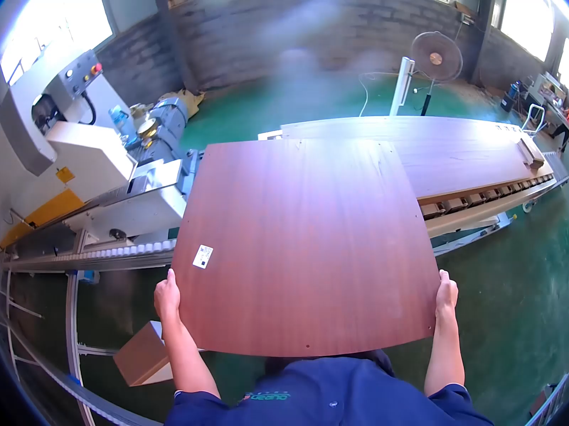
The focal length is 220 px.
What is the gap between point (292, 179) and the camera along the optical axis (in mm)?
675

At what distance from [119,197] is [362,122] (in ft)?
3.751

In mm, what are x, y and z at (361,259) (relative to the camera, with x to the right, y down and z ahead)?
(192, 118, 516)

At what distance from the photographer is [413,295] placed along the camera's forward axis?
0.449 m

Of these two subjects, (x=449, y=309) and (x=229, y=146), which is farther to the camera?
(x=229, y=146)

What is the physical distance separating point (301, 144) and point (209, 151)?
34.8 centimetres

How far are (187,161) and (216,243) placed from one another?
2.886 feet

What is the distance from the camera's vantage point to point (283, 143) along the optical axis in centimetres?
77.0

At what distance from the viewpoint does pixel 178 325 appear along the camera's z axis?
0.414 metres

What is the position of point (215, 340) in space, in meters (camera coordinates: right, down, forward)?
(-0.164, 0.297, 0.428)

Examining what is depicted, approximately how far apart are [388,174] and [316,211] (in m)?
0.294

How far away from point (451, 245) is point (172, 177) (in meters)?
2.037

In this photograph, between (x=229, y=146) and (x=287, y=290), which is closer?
(x=287, y=290)

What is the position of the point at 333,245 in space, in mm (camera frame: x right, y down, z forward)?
(124, 84, 543)

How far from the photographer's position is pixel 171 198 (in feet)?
2.889

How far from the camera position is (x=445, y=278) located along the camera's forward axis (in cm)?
40.3

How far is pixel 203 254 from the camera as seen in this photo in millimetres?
549

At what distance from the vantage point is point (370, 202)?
2.000 ft

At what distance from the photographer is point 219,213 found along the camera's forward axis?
0.624 m

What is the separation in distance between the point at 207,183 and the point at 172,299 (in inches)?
15.58
